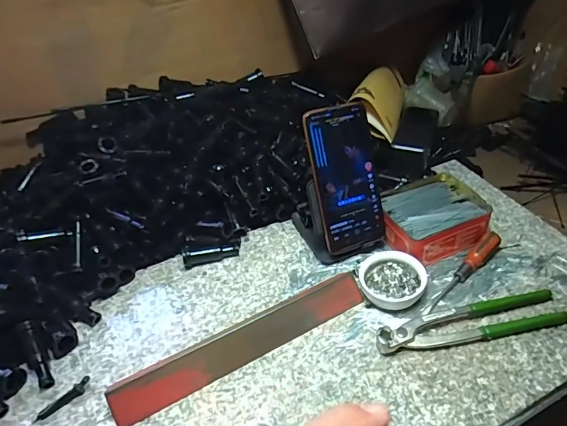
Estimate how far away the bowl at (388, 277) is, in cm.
48.7
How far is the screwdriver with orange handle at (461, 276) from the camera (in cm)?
50.0
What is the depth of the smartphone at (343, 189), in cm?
50.5
